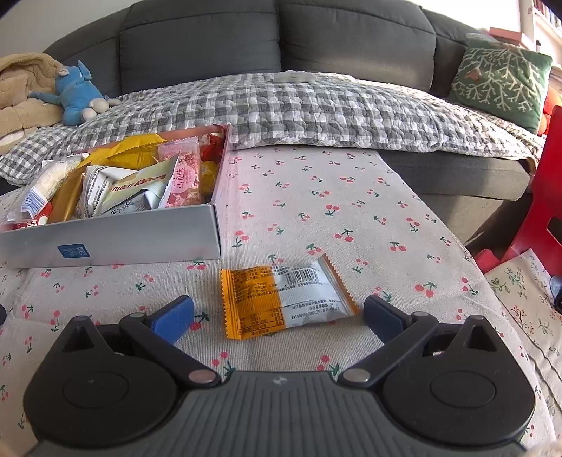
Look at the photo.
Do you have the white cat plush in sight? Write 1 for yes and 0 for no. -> 0
Please report the distance between the lens and the orange-and-white packet at [286, 301]. Give it in centimetres. -> approximately 14.2 cm
How far away from the viewer does the point at [262, 215] sit? Give it in centimetres. -> approximately 22.4 cm
What's the distance from my viewpoint to the point at [214, 166]? Give it in centimetres. -> approximately 24.6 cm
